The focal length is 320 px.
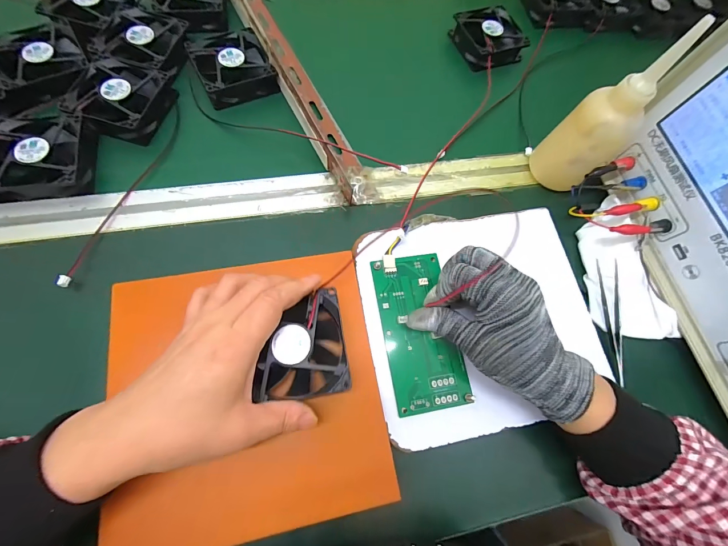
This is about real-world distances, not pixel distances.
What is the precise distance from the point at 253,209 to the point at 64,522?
0.262 metres

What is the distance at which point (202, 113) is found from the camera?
358 mm

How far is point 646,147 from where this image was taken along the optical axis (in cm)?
32.0

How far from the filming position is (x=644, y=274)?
12.74 inches

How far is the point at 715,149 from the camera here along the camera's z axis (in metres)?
0.271

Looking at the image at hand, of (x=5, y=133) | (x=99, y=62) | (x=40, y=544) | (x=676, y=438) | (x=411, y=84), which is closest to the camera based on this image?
(x=40, y=544)

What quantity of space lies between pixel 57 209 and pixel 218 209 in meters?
0.145

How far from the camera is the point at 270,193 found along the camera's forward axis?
1.094 feet

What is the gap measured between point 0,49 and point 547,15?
2.178ft

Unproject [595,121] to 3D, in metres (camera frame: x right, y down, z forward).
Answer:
(0.211, -0.137, 0.293)

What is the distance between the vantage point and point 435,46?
50.8 cm

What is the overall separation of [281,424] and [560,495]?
0.816 feet

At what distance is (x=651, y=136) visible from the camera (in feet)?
1.026

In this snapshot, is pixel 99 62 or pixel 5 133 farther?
pixel 99 62

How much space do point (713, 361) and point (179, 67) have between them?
61.4 centimetres

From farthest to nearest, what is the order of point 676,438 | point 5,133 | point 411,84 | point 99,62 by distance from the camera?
point 411,84 > point 99,62 > point 5,133 > point 676,438

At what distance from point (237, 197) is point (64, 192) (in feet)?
0.513

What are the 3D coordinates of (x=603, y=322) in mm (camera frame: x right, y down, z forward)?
(233, 49, 312)

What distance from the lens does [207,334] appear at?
0.203 meters

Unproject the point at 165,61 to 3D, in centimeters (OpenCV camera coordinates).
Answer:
(-21.5, -22.9, 34.7)

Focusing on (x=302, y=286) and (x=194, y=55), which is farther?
(x=194, y=55)

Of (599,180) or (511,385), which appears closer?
(511,385)

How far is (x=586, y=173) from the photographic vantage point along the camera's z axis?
32.8cm
